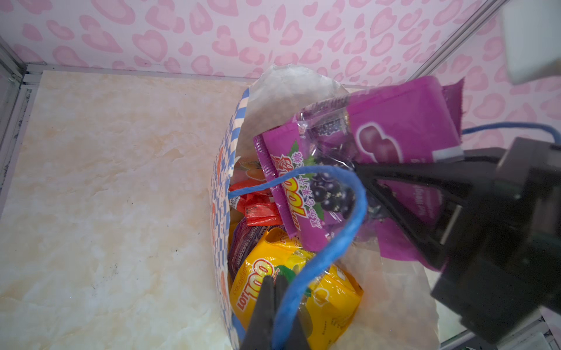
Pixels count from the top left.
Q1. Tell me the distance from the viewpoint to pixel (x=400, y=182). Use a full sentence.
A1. The estimated depth of pixel (x=400, y=182) from the camera is 13.4cm.

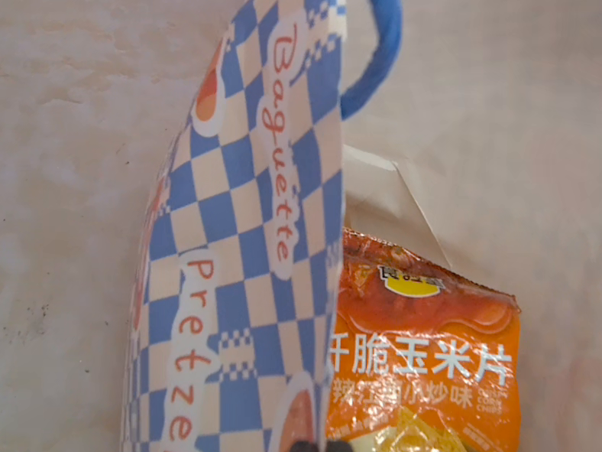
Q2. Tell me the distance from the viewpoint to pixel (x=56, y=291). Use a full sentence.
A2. The estimated depth of pixel (x=56, y=291) from the camera is 32.4cm.

